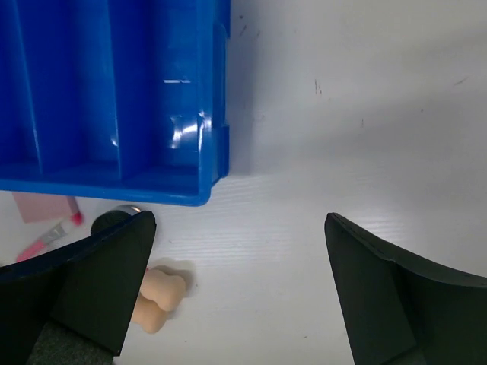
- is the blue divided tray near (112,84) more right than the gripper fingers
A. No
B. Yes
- A
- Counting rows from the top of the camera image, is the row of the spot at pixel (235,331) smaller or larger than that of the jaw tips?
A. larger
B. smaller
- A
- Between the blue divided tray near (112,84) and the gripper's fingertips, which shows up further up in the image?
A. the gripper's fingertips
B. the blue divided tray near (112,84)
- B
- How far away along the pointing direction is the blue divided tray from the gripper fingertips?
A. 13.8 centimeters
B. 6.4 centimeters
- A
